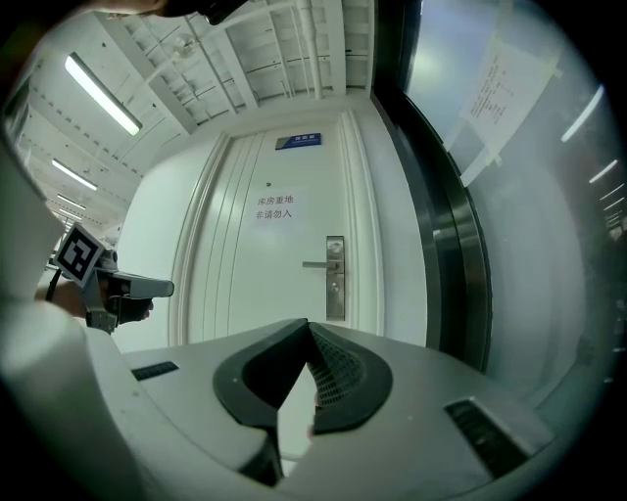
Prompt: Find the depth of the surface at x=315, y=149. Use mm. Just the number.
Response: 776

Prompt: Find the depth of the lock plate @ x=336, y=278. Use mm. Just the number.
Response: 563

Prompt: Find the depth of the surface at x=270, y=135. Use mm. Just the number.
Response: 867

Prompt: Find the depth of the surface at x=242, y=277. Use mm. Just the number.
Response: 608

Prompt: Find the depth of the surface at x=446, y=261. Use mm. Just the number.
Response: 428

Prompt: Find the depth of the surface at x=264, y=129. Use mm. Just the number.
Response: 881

